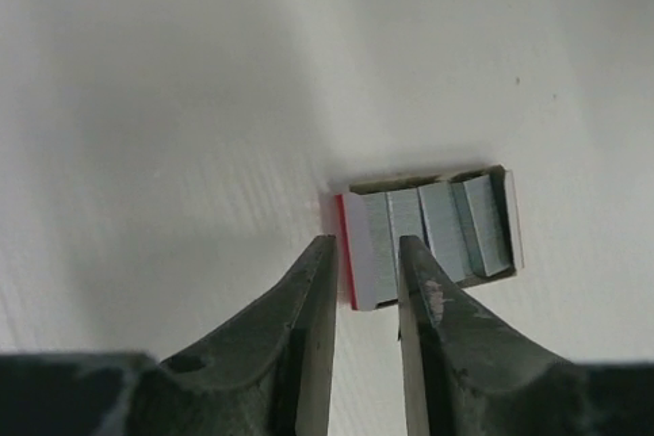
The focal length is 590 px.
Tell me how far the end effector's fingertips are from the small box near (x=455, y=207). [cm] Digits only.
6.9
